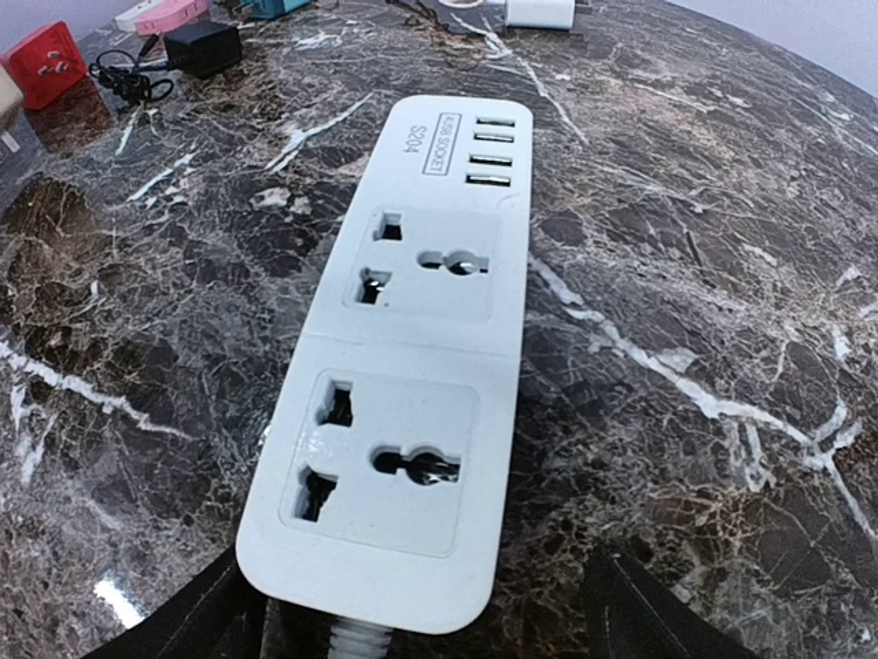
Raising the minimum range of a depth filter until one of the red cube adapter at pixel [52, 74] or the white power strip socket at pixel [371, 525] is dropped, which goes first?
the white power strip socket
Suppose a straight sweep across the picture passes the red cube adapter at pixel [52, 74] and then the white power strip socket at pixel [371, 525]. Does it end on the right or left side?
right
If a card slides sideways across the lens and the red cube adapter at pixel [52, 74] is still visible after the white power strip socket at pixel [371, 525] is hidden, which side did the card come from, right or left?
right
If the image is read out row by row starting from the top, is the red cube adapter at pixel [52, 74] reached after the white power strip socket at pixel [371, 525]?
no
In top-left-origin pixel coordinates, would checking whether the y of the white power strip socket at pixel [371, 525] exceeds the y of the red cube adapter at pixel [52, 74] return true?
yes
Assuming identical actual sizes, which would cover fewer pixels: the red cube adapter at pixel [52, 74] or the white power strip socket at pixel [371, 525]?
the red cube adapter
